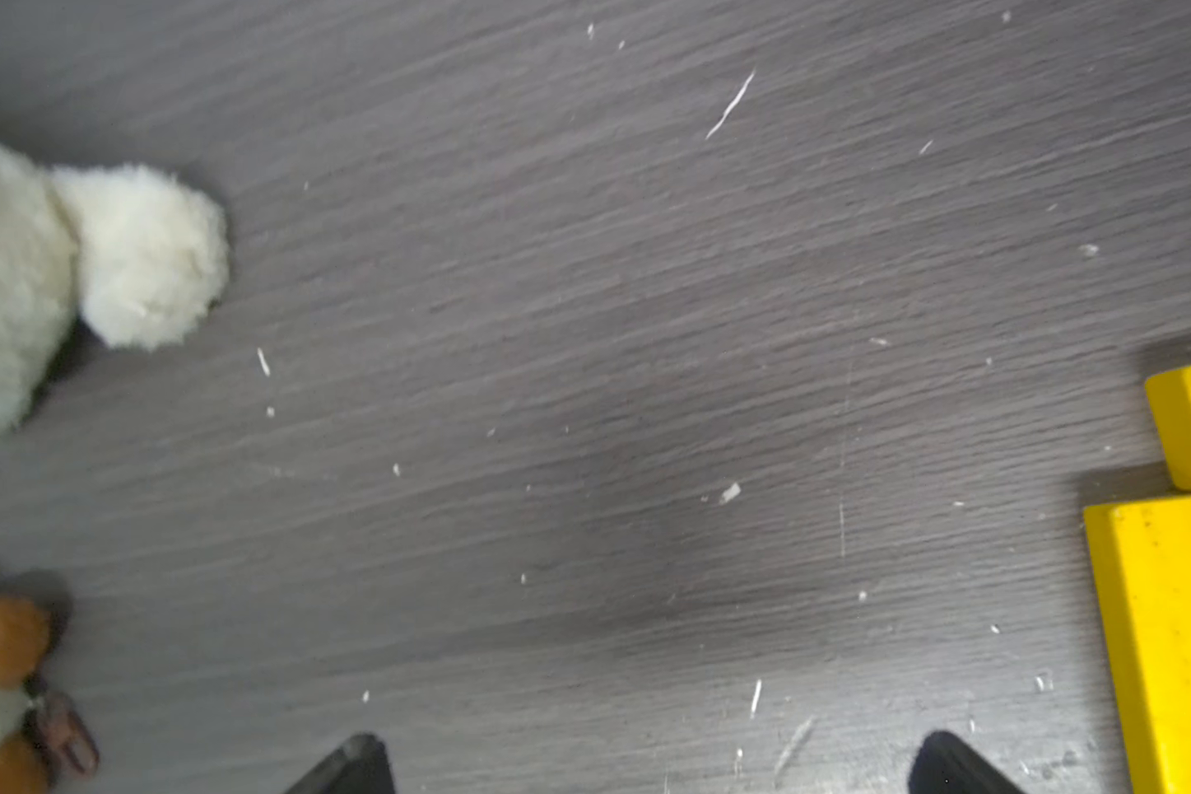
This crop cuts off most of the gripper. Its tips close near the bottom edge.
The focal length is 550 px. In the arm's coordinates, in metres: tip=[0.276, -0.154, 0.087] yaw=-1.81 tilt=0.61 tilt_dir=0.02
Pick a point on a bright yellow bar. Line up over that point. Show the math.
Bright yellow bar: at (1178, 573)
Where the gripper would land: (681, 662)
Offset right in the image ~ 0.124 m
Offset up in the image ~ 0.028 m
Image right, in the arm's axes = (cos(yaw), sin(yaw)) = (cos(-1.81), sin(-1.81)) = (-0.237, -0.972)
Image up, in the arm's axes = (-sin(yaw), cos(yaw)) = (0.972, -0.237)
Move = offset right * image right + offset up * image up = 0.124 * (-0.237, -0.972) + 0.028 * (0.972, -0.237) = (-0.002, -0.127) m
New position = tip + move = (0.276, -0.154) + (-0.002, -0.127) = (0.274, -0.281) m
Length of the move = sqrt((-0.002)**2 + (-0.127)**2) = 0.127 m
Lined up before the move (within 0.02 m)? 0.127 >= 0.02, so no
